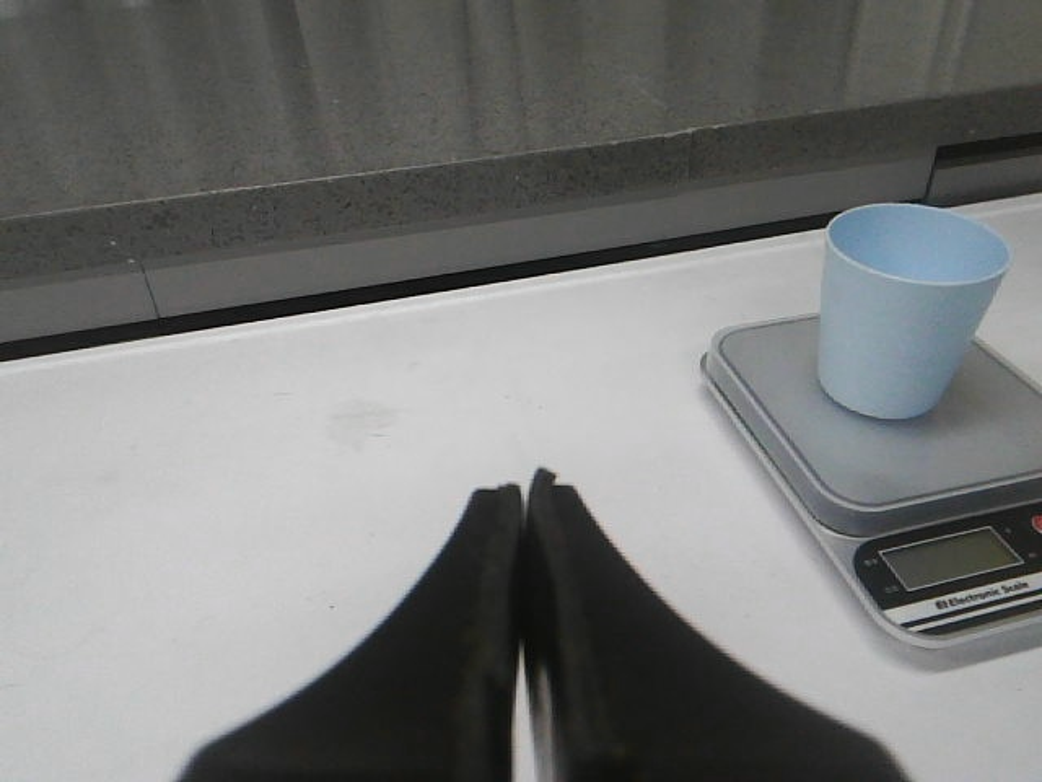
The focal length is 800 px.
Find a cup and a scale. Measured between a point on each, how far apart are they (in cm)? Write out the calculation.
Cup: at (909, 341), depth ≈ 35.5 cm
Scale: at (923, 505), depth ≈ 34.9 cm
Difference in the image plane ≈ 7.2 cm
Depth difference = 35.5 - 34.9 = 0.6 cm
Distance = √(difference in the image plane² + depth difference²) = √(7.2² + 0.6²) = 7.2 cm
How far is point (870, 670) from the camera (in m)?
0.315
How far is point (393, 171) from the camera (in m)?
0.517
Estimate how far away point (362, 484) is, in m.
0.416
